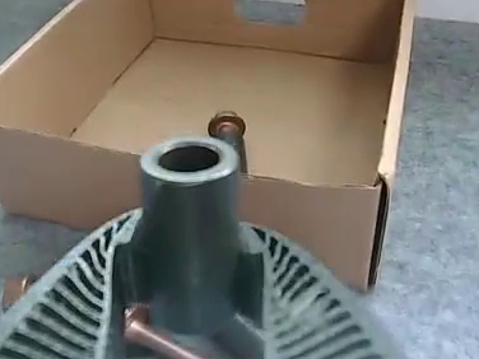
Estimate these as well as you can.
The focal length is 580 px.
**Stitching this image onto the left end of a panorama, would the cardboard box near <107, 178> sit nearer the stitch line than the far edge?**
no

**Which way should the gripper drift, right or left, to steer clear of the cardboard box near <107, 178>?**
right

